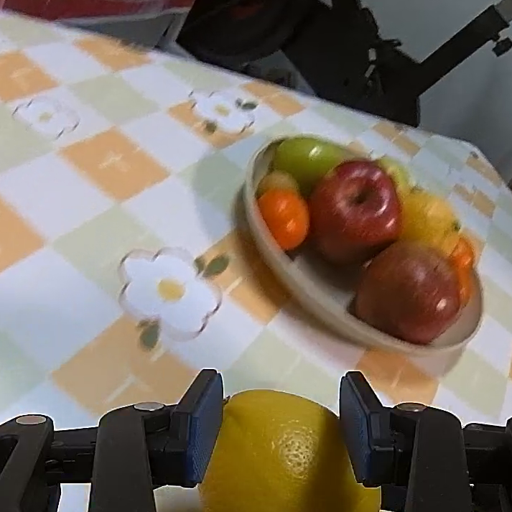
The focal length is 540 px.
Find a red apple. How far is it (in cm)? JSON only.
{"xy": [356, 215], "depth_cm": 32.1}
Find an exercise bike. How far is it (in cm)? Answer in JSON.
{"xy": [261, 3], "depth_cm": 128.9}
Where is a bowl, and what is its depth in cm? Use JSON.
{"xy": [317, 295], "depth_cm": 29.7}
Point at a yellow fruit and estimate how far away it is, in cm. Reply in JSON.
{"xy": [281, 474], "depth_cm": 14.1}
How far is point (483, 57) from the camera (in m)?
1.354
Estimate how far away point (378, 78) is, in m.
1.236
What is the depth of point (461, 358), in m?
0.363
